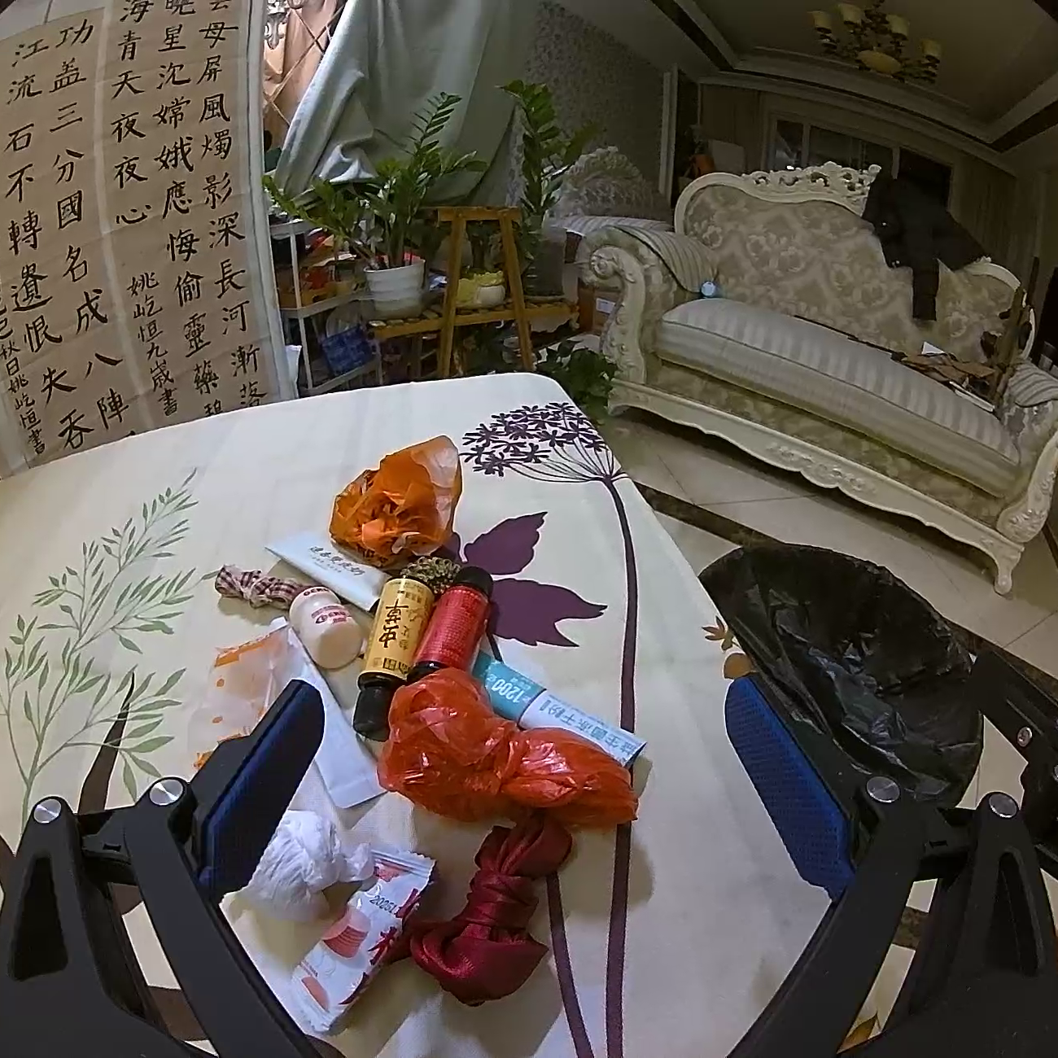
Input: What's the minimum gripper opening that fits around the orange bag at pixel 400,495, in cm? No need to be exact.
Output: 5 centimetres
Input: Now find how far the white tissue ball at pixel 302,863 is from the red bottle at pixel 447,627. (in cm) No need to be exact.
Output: 11 centimetres
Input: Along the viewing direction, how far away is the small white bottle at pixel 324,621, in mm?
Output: 196 millimetres
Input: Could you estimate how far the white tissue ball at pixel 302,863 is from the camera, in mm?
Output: 119 millimetres
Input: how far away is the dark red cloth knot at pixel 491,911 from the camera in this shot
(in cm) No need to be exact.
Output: 12 centimetres
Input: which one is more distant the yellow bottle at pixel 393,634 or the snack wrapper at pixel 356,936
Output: The yellow bottle
